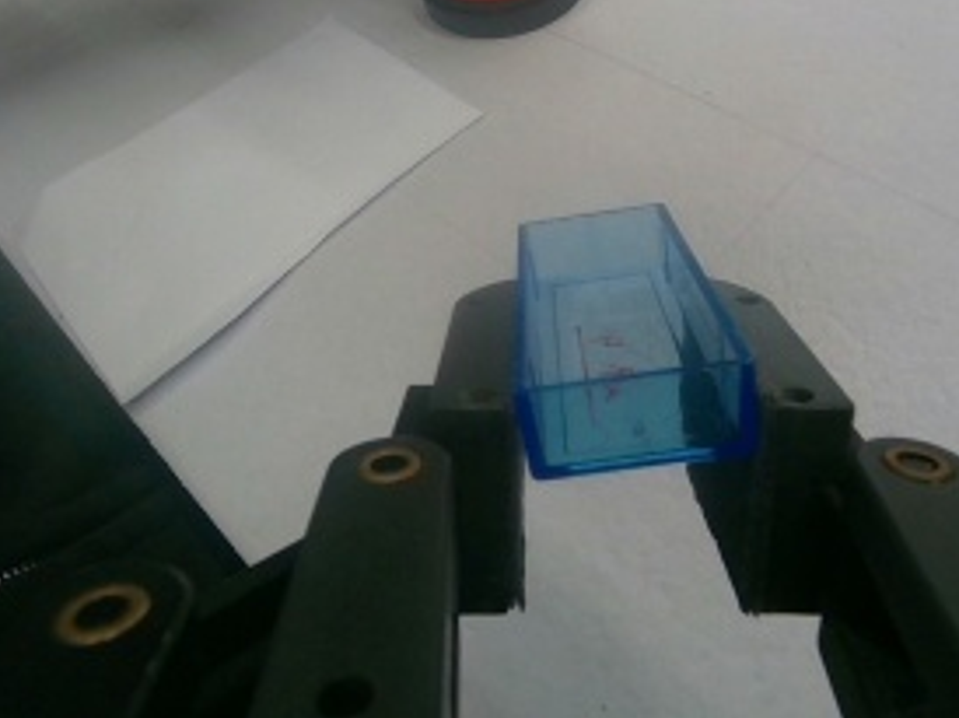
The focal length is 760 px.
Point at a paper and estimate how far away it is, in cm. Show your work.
Location: (169, 229)
Edge pixels: (63, 316), (388, 55)
Size in pixels = √((388 − 63)² + (316 − 55)²) = 417 px
Physical size ≈ 14.9 cm
Distance = focal length × physical size / size in pixels = 760 × 14.9 / 417 = 27.2 cm
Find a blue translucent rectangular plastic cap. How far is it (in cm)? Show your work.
Location: (635, 387)
Edge pixels: (517, 350), (736, 327)
Size in pixels = √((736 − 517)² + (350 − 327)²) = 220 px
Physical size ≈ 2.5 cm
Distance = focal length × physical size / size in pixels = 760 × 2.5 / 220 = 8.6 cm
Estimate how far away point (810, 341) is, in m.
0.202
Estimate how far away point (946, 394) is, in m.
0.188
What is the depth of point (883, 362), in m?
0.195
